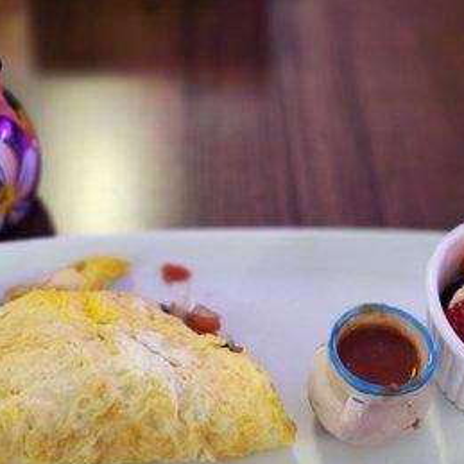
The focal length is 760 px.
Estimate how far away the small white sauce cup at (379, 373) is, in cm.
28.8
